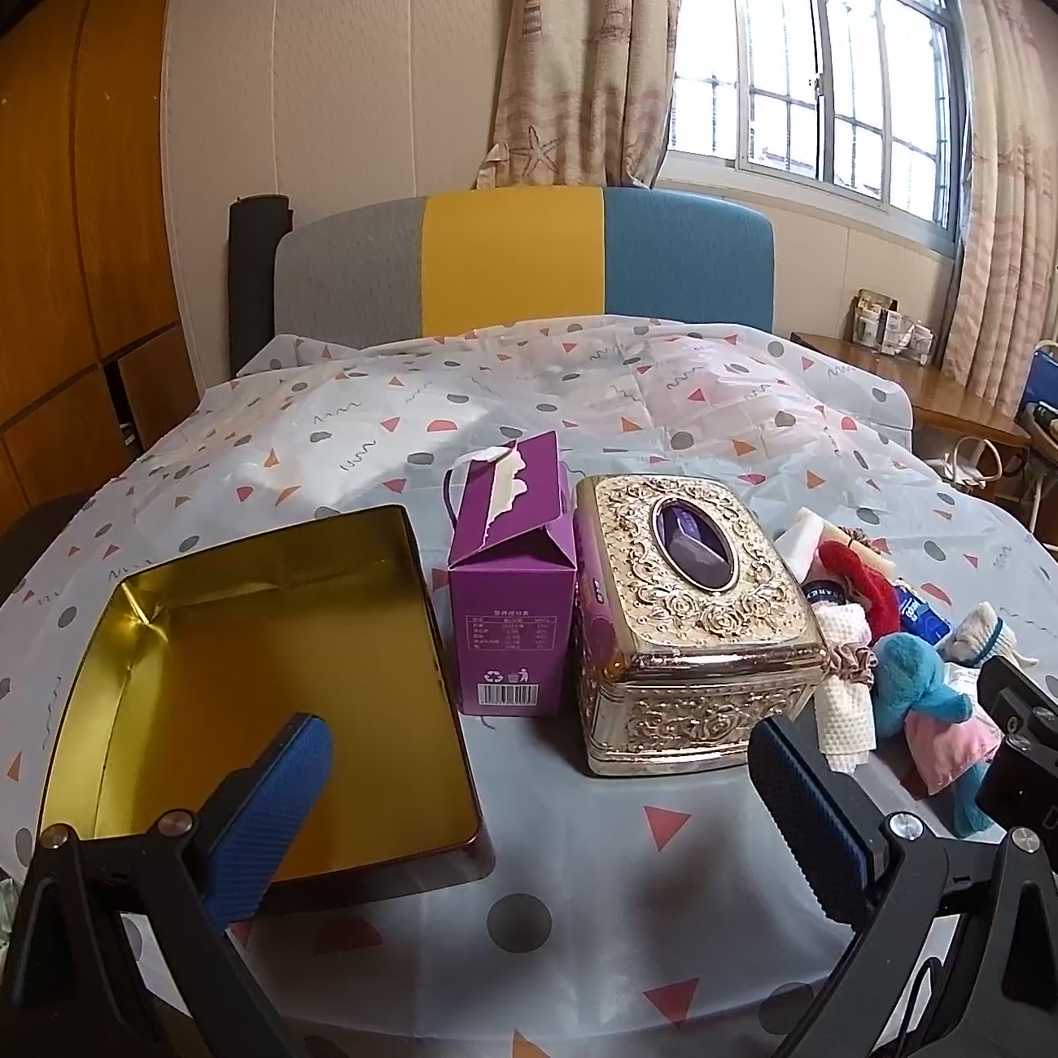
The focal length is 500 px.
shallower of the gold tray and the ornate silver-gold tissue box = The ornate silver-gold tissue box.
the purple carton end-to-end length = 16cm.
width of the purple carton in scene = 6cm.
